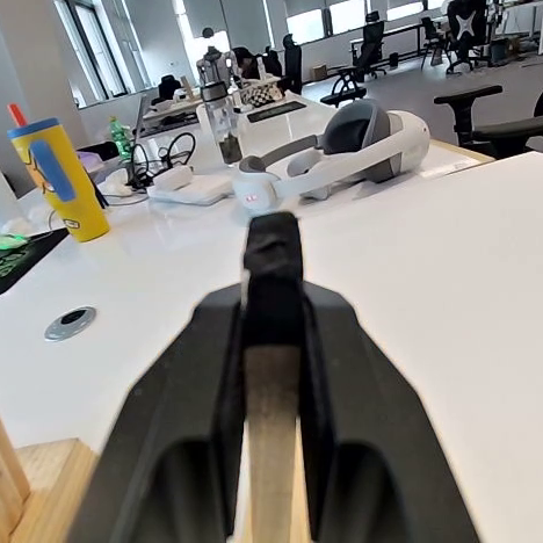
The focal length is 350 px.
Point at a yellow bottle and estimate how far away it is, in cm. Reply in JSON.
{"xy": [42, 143], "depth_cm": 57.4}
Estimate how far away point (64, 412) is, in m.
0.289
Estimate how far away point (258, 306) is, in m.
0.081
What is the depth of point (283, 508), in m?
0.097
